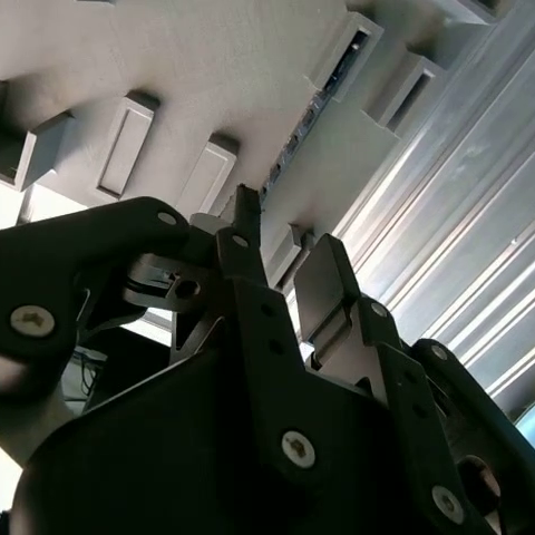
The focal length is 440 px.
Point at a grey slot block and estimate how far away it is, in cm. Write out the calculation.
Pixel: (136, 110)
Edges: (105, 193), (142, 95)
Apparent size = √((142 − 105)² + (193 − 95)²) = 105 px
Actual size ≈ 5.8 cm
Distance = focal length × actual size ÷ apparent size = 440 × 5.8 ÷ 105 = 24.3 cm
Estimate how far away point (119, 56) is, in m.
0.219
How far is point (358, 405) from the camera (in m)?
0.086
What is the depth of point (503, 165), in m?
0.249
